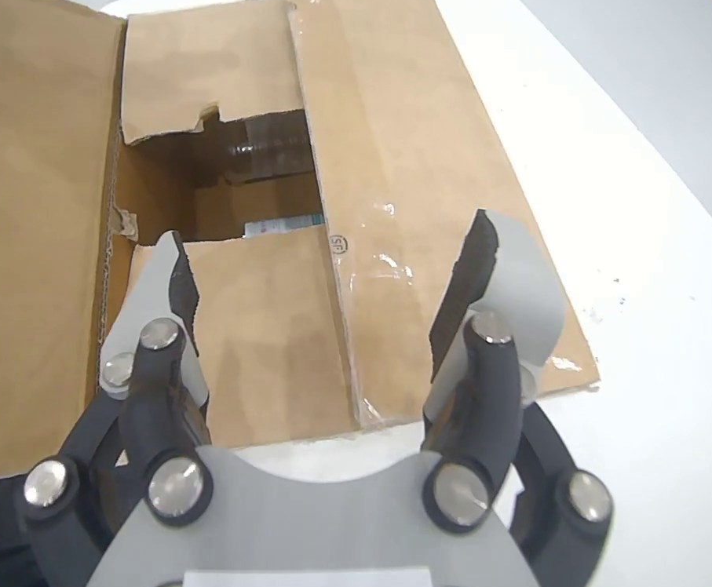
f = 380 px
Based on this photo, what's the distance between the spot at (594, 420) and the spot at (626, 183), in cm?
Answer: about 25.2 cm
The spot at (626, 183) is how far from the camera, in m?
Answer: about 0.406 m
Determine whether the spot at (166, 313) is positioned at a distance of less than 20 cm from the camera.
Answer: yes
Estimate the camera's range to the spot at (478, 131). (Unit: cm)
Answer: about 22.0 cm
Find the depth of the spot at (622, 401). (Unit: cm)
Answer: about 34.7 cm
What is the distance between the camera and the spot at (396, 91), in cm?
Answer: about 22.2 cm
